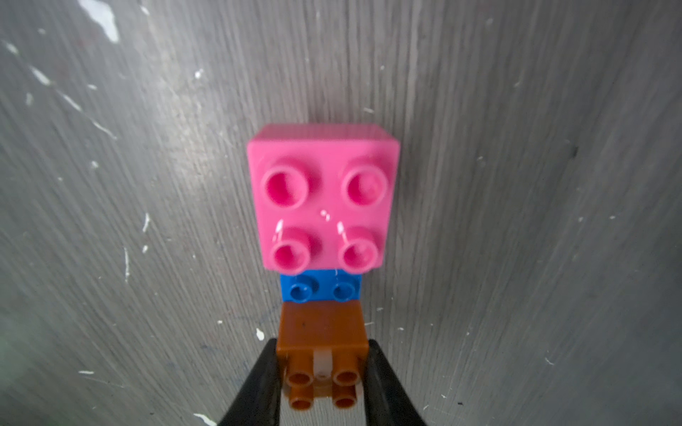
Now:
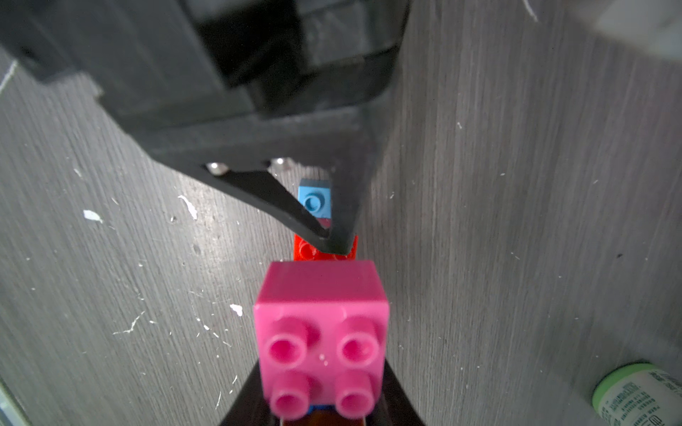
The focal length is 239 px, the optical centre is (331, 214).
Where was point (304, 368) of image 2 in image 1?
moved
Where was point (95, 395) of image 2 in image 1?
out of view
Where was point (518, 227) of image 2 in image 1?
out of view
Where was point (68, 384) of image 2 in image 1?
out of view
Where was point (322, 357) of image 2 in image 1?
moved
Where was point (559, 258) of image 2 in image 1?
out of view
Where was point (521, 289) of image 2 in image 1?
out of view
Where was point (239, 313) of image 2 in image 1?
[100, 28]
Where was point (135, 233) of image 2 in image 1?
out of view
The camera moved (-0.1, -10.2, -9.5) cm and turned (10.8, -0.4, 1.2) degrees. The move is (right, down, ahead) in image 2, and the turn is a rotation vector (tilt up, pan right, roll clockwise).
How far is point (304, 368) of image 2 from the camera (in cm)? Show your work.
Same point in image 1: it moved, so can't triangulate
Depth ≈ 6.0 cm
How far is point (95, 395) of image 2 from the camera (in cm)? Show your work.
Same point in image 1: out of view, so can't triangulate
Depth ≈ 19.1 cm
